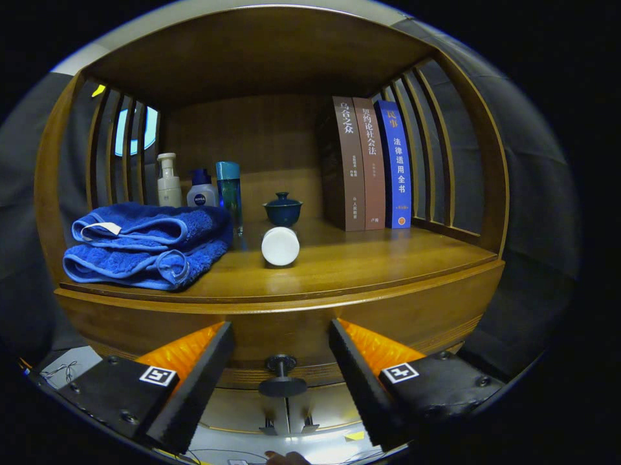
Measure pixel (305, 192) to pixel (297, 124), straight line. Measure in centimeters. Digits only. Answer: 18.8
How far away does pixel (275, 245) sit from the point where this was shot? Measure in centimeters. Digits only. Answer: 19.0
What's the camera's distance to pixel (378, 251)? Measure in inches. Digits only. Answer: 9.1
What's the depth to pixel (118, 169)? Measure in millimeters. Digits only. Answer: 228
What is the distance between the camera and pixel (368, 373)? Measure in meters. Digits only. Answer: 0.070
